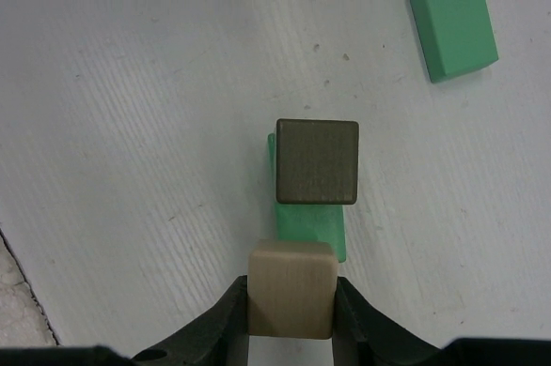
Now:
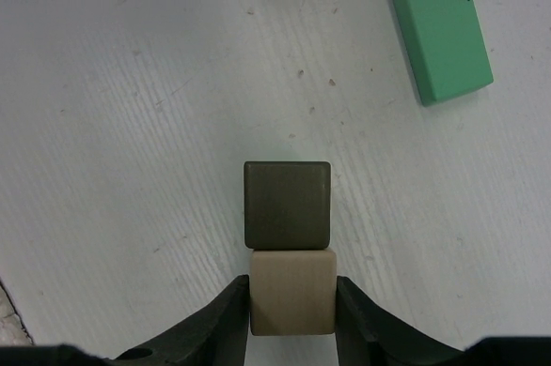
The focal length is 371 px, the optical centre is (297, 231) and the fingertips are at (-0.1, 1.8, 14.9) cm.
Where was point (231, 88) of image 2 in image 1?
[249, 59]
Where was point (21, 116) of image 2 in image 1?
[35, 81]
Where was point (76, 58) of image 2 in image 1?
[93, 23]
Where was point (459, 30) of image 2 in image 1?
[468, 8]
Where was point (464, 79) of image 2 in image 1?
[472, 56]
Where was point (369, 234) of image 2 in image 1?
[379, 204]
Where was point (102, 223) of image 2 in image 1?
[116, 191]
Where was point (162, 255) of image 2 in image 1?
[177, 224]
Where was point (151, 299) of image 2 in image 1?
[165, 268]
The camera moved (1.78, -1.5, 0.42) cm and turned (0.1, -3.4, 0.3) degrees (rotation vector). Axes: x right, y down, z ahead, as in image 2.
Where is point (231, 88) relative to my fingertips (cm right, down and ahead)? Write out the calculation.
Same point in image 1: (249, 59)
Lens distortion: small
Corrected for the turn = (249, 59) rotated by (-0.1, 3.4, -0.3) degrees = (270, 61)
Disparity in x = 270 - 231 = 39 px
Pixels from centre = 270 - 297 = -27 px
Depth = (focal length * move right - pixels from centre * move ahead) / disparity = (371 * 1.78 - (-27) * 0.42) / 39 = (660.38 - (-11.34)) / 39 = 671.72 / 39 = 17.2 cm
Right of the camera = (x - centre x) * depth / focal length = (231 - 297) * 17.2 / 371 = -3.1 cm
Down from the camera = (y - centre y) * depth / focal length = (88 - 231) * 17.2 / 371 = -6.6 cm
From the fingertips = (right, down, depth) - fingertips = (-3.1, -6.6, 17.2) - (-0.1, 1.8, 14.9) = (-3.0, -8.4, 2.3) cm
Between the fingers? no
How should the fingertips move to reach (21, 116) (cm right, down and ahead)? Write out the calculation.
Same point in image 1: (35, 81)
Lens distortion: small
Corrected for the turn = (35, 81) rotated by (-0.1, 3.4, -0.3) degrees = (66, 89)
Disparity in x = 66 - 21 = 45 px
Pixels from centre = 66 - 297 = -231 px
Depth = (focal length * move right - pixels from centre * move ahead) / disparity = (371 * 1.78 - (-231) * 0.42) / 45 = (660.38 - (-97.02)) / 45 = 757.4 / 45 = 16.8 cm
Right of the camera: about -12.7 cm
Down from the camera: about -5.3 cm
From the fingertips = (right, down, depth) - fingertips = (-12.7, -5.3, 16.8) - (-0.1, 1.8, 14.9) = (-12.6, -7.1, 1.9) cm
Between the fingers? no
